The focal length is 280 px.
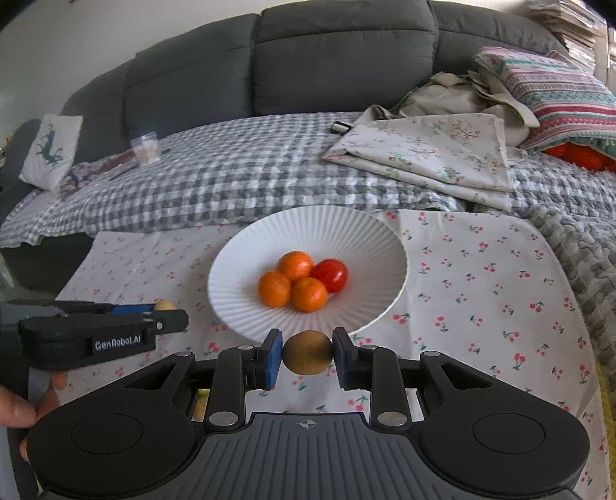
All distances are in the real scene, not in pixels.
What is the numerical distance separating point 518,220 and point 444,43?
68.0 centimetres

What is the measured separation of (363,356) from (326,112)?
814mm

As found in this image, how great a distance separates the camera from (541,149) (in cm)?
39.9

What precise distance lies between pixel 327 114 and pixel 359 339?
0.69 m

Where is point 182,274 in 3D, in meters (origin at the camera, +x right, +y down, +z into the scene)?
(-0.178, 0.012, 0.379)

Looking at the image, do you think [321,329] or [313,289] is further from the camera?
[313,289]

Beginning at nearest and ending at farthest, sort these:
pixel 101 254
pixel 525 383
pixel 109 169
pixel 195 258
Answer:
pixel 525 383 → pixel 195 258 → pixel 101 254 → pixel 109 169

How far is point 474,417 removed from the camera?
5.1 centimetres

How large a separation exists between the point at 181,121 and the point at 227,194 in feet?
2.16

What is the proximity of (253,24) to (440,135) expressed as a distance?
80.9 cm

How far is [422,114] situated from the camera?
532mm

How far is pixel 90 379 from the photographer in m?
0.26

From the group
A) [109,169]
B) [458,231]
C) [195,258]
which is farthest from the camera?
[109,169]

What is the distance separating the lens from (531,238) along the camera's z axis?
0.29 m

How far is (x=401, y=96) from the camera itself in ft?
2.23

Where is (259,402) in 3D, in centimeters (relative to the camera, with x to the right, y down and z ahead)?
(-4.3, 12.2, 23.2)

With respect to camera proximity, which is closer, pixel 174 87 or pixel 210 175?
pixel 210 175

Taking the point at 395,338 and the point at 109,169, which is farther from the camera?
the point at 109,169

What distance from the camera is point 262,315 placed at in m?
0.28

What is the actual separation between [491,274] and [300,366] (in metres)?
0.27

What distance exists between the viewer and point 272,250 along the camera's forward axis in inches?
14.07

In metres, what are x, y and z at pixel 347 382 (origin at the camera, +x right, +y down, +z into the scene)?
(0.014, 0.041, 0.095)

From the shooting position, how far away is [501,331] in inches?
9.19
